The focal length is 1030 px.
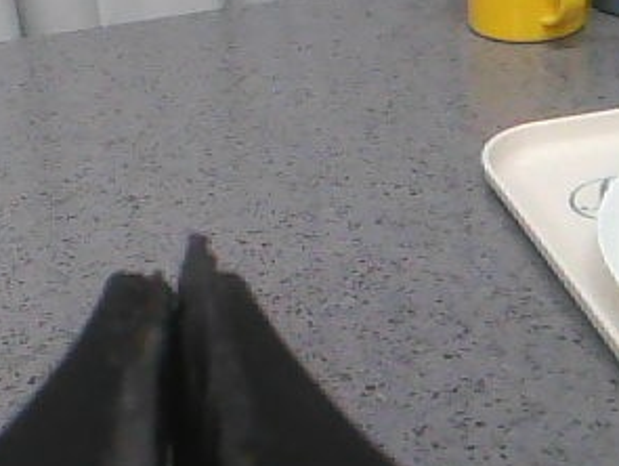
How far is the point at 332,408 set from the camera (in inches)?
3.48

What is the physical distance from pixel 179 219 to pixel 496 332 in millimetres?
154

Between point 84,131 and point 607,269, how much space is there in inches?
11.11

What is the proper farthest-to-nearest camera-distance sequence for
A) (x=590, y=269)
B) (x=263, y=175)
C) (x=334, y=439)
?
(x=263, y=175), (x=590, y=269), (x=334, y=439)

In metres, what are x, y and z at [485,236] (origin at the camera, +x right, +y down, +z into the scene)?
(0.072, 0.001, 0.440)

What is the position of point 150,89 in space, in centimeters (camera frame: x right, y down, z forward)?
(-9.3, -8.4, 59.5)

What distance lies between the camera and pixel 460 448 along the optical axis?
340 mm

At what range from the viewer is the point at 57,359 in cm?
38.6

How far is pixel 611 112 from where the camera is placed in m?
0.498

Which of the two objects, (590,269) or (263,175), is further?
(263,175)

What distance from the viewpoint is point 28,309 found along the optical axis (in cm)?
41.5

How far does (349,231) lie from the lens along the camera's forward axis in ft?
1.476

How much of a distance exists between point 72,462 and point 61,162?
0.465 meters

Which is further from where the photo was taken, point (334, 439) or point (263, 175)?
point (263, 175)

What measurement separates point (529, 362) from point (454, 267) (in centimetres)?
6.1

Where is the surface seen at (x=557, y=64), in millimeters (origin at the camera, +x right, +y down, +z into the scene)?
(135, -94, 583)

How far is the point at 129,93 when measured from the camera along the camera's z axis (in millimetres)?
595

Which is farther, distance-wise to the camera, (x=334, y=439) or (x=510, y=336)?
(x=510, y=336)

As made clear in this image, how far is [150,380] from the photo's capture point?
9.0 cm

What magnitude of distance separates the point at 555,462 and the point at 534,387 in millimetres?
33

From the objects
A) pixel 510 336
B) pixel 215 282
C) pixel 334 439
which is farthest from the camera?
pixel 510 336

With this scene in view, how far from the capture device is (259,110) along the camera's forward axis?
0.562 m

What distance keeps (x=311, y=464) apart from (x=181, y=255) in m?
0.368
